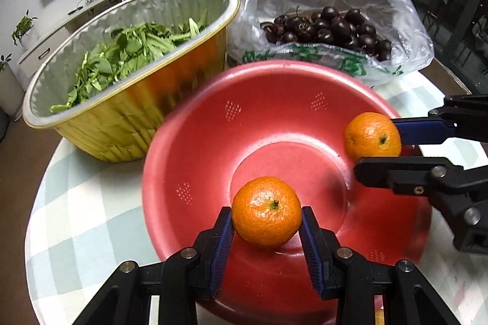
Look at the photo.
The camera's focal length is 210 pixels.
Can I get the width of the dimpled orange in mm? -> About 37 mm
